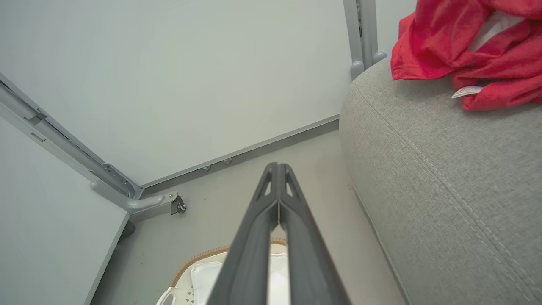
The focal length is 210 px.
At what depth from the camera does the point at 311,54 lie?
596 mm

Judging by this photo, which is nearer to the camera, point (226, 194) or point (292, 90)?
point (292, 90)

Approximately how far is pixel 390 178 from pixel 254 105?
0.53 meters

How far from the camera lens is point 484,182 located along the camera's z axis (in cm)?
16.7

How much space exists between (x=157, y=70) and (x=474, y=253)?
0.76 metres

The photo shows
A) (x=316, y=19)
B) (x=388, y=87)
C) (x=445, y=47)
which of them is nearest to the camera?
(x=445, y=47)

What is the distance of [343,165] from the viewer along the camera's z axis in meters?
0.68

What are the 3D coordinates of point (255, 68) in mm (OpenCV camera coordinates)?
(-47, -300, 614)

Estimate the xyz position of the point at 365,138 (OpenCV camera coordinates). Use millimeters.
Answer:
(143, -46, 314)

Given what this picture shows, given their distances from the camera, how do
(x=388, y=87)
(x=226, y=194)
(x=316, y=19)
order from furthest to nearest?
(x=226, y=194) > (x=316, y=19) > (x=388, y=87)

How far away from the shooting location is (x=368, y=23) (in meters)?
0.55

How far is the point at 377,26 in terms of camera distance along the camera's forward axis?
1.815ft

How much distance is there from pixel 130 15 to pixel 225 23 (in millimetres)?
239

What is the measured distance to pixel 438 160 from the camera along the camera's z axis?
0.668 ft

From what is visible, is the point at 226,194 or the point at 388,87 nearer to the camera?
the point at 388,87

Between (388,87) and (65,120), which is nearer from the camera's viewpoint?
(388,87)

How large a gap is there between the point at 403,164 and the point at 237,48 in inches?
21.07

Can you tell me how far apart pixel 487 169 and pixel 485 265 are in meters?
0.08

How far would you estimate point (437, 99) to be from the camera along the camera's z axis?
234 millimetres

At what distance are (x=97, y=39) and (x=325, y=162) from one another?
76.0 cm

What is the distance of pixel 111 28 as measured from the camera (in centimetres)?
51.6

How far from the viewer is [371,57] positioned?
608 mm

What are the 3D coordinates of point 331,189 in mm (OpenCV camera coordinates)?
(185, 65, 642)
